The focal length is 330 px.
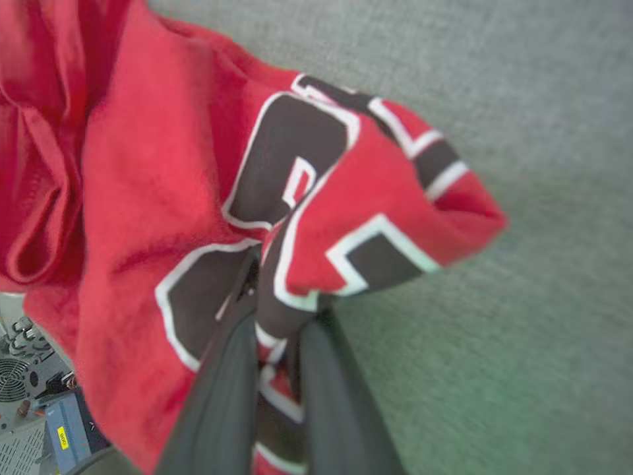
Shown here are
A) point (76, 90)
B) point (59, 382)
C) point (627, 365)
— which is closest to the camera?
point (627, 365)

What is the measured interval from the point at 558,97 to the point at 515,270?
0.046m

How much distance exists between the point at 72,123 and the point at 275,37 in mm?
83

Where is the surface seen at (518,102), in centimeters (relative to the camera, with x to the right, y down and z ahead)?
(5.3, -3.6, 9.1)

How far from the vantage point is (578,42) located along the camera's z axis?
8.7cm

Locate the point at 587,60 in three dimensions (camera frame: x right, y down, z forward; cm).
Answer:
(6.8, -4.5, 8.6)

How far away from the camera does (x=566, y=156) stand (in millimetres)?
88

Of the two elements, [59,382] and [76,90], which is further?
[59,382]

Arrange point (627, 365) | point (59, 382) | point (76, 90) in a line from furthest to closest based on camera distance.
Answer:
point (59, 382)
point (76, 90)
point (627, 365)

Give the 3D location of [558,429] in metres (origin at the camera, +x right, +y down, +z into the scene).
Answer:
(0.063, 0.050, 0.090)

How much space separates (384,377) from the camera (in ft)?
0.340

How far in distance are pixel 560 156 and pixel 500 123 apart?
17 mm

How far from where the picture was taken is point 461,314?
96mm

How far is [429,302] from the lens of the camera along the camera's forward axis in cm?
9.8

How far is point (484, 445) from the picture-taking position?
0.314 ft

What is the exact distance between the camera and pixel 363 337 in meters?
0.105

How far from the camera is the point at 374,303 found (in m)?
0.103

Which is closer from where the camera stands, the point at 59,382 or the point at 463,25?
the point at 463,25

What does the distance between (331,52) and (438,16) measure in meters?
0.032

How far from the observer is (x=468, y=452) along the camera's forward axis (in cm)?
9.7

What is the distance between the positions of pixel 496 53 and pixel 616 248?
0.059 meters

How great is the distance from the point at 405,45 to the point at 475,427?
0.113 metres
